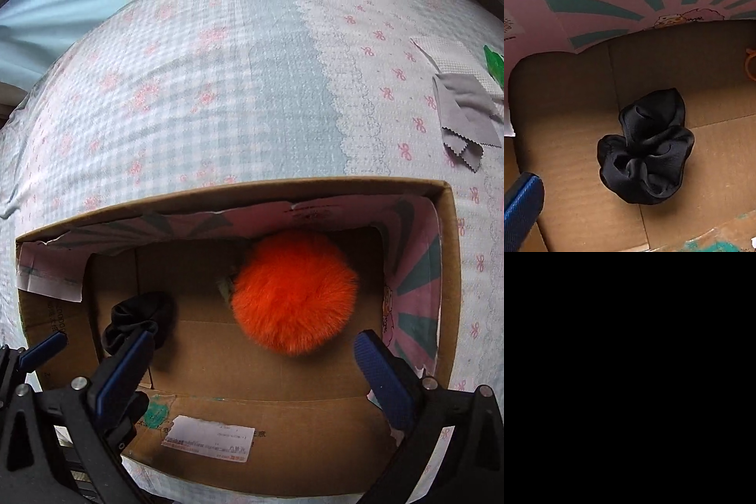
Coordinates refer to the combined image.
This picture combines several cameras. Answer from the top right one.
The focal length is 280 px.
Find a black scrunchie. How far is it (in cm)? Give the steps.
Position in the image: (646, 146)
Edges: (631, 104), (660, 203)
Apparent span = sqrt((660 - 631)**2 + (203 - 104)**2) = 103 px
Physical span ~ 5.9 cm
Depth = focal length * physical span / apparent span = 280 * 5.9 / 103 = 16.0 cm
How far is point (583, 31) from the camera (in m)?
0.158
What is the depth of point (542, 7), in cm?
12.1
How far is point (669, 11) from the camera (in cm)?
16.4
